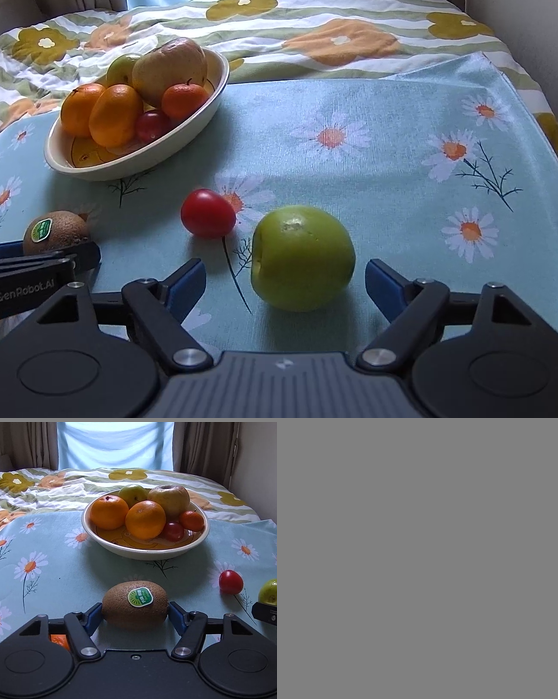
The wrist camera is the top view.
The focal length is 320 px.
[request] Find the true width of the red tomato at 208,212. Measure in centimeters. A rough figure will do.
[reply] 4
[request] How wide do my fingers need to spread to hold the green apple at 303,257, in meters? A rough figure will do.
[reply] 0.04
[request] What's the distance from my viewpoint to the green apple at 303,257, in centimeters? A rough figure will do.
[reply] 12
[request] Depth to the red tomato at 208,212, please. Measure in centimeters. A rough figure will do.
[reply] 19
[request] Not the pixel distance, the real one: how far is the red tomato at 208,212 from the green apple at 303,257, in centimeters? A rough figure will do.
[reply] 9
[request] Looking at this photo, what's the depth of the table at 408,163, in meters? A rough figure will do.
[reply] 0.22
